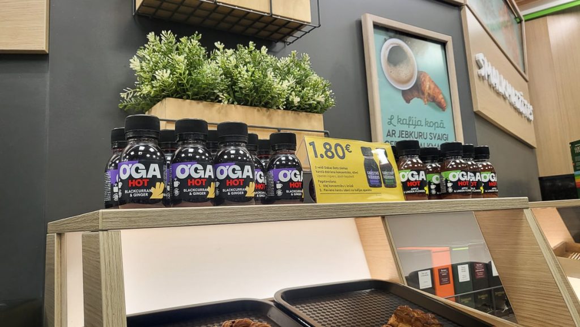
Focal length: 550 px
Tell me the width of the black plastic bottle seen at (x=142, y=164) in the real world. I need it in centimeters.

5.1 cm.

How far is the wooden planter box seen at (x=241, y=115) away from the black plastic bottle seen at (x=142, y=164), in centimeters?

45.3 cm.

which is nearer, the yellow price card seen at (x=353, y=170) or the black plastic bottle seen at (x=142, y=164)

The black plastic bottle.

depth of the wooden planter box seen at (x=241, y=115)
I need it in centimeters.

105.2 cm.

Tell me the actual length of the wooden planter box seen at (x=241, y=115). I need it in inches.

12.7 in.

